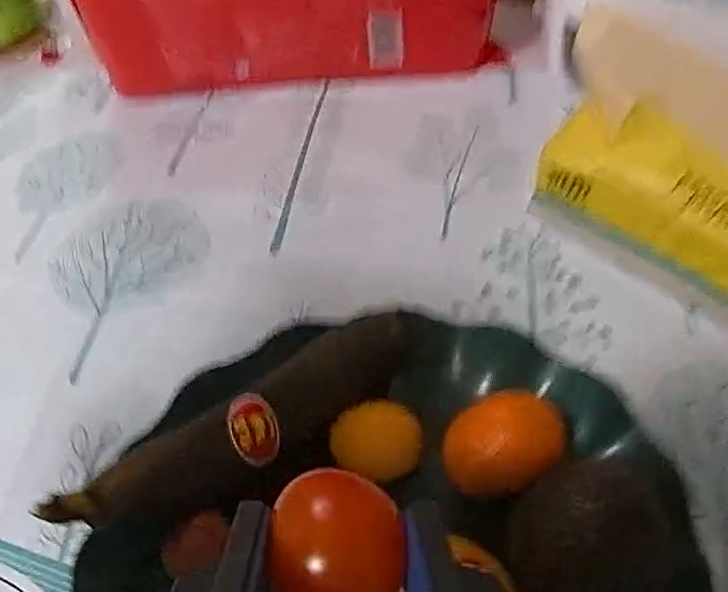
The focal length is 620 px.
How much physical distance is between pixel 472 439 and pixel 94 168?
0.314 m

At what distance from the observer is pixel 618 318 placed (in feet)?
0.934

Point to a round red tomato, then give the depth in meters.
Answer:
(336, 544), 0.101 meters

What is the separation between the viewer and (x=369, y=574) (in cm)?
10.1

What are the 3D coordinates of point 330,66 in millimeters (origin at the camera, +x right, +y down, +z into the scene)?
(-21, -158, 402)

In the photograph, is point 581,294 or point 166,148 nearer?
point 581,294

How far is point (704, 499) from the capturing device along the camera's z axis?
0.740 ft

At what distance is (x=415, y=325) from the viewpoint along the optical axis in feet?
0.840

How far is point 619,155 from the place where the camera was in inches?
10.79

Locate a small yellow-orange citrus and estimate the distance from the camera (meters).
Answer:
[377, 440], 0.223 meters

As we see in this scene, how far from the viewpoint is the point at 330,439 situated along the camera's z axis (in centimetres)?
23.4

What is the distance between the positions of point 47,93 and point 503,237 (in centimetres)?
39.9

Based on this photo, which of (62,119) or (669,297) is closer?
(669,297)

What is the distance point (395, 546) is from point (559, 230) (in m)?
0.248

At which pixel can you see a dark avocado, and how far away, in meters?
[605, 554], 0.166 meters

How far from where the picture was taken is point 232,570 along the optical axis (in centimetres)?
8.9

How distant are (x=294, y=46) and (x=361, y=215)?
14.0cm

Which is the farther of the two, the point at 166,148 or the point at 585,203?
the point at 166,148

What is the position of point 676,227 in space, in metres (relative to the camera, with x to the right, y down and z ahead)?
(0.148, -0.035, 0.265)

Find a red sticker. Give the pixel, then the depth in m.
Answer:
[234,433], 0.217 m

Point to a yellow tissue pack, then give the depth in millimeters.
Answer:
[666, 212], 263 millimeters

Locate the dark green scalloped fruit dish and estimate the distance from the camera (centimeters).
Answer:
(686, 504), 19.8 centimeters

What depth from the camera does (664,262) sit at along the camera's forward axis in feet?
0.922
